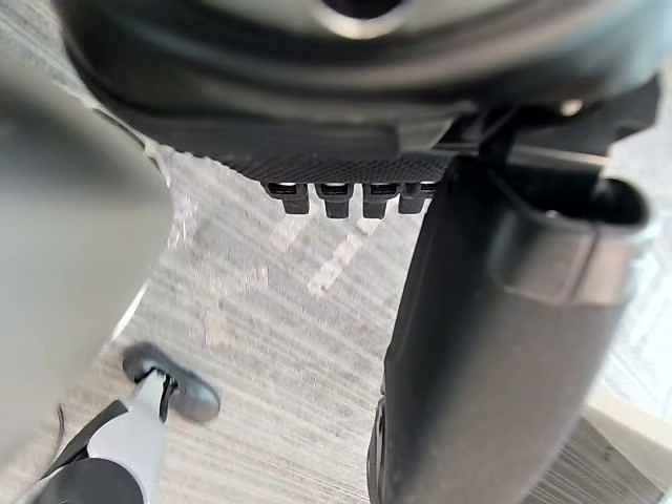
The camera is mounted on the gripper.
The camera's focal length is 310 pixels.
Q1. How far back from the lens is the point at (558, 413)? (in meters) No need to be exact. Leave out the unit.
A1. 0.05

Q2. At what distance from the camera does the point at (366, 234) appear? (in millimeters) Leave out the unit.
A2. 644

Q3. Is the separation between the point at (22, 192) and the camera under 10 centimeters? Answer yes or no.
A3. No.

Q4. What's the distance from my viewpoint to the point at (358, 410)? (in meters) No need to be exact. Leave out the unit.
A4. 0.74

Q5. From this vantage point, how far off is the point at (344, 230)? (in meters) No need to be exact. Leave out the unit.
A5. 0.63

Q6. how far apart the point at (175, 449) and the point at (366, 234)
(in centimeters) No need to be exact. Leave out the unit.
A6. 57

